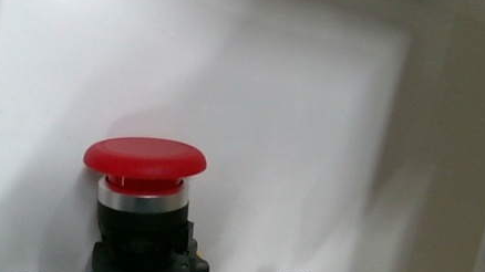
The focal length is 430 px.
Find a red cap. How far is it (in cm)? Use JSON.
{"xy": [137, 165], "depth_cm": 12.8}
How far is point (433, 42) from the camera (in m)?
0.176
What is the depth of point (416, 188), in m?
0.183
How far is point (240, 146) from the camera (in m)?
0.166
